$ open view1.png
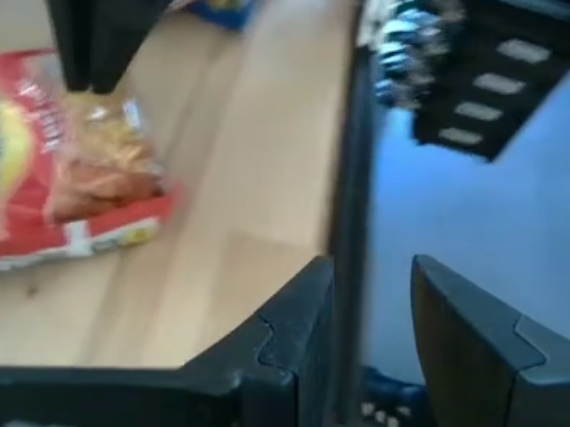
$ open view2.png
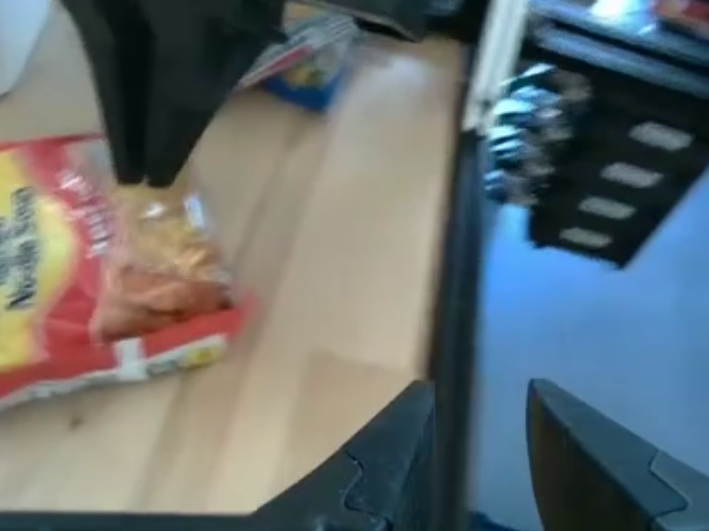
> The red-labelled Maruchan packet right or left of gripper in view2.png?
Left
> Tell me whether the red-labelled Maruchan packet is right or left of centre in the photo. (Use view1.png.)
Left
